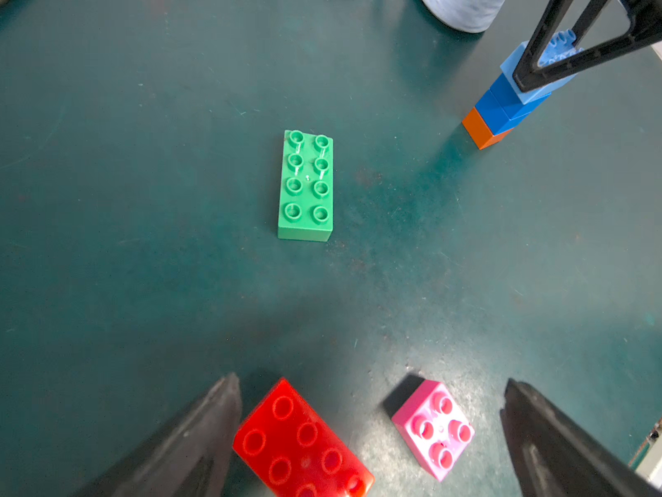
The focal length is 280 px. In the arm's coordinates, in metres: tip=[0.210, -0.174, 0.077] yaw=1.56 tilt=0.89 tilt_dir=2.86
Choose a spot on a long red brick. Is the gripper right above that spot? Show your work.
Long red brick: at (301, 447)
Spot straight below the gripper: (334, 384)
Offset right in the picture ≈ -0.018 m
Offset up in the picture ≈ -0.022 m
Picture right, in the arm's axes = (cos(yaw), sin(yaw)) = (cos(1.56), sin(1.56)) = (0.011, 1.000)
Picture up, in the arm's axes = (-sin(yaw), cos(yaw)) = (-1.000, 0.011)
Move = offset right × picture right + offset up × picture up = -0.018 × (0.011, 1.000) + (-0.022) × (-1.000, 0.011) = (0.022, -0.018) m
New position = tip + move = (0.210, -0.174) + (0.022, -0.018) = (0.232, -0.192) m
Distance to move = √(0.022² + (-0.018)²) = 0.028 m
Lined up (within 0.02 m)? 0.028 ≥ 0.02, so no
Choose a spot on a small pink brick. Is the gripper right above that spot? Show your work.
Small pink brick: at (435, 426)
Spot straight below the gripper: (334, 384)
Offset right in the picture ≈ 0.049 m
Offset up in the picture ≈ -0.018 m
Picture right, in the arm's axes = (cos(yaw), sin(yaw)) = (cos(1.56), sin(1.56)) = (0.011, 1.000)
Picture up, in the arm's axes = (-sin(yaw), cos(yaw)) = (-1.000, 0.011)
Move = offset right × picture right + offset up × picture up = 0.049 × (0.011, 1.000) + (-0.018) × (-1.000, 0.011) = (0.019, 0.049) m
New position = tip + move = (0.210, -0.174) + (0.019, 0.049) = (0.229, -0.125) m
Distance to move = √(0.019² + 0.049²) = 0.053 m
Lined up (within 0.02 m)? 0.053 ≥ 0.02, so no
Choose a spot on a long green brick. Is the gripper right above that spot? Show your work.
Long green brick: at (305, 186)
Spot straight below the gripper: (334, 384)
Offset right in the picture ≈ -0.026 m
Offset up in the picture ≈ 0.104 m
Picture right, in the arm's axes = (cos(yaw), sin(yaw)) = (cos(1.56), sin(1.56)) = (0.011, 1.000)
Picture up, in the arm's axes = (-sin(yaw), cos(yaw)) = (-1.000, 0.011)
Move = offset right × picture right + offset up × picture up = -0.026 × (0.011, 1.000) + 0.104 × (-1.000, 0.011) = (-0.104, -0.025) m
New position = tip + move = (0.210, -0.174) + (-0.104, -0.025) = (0.106, -0.199) m
Distance to move = √((-0.104)² + (-0.025)²) = 0.107 m
Lined up (within 0.02 m)? 0.107 ≥ 0.02, so no
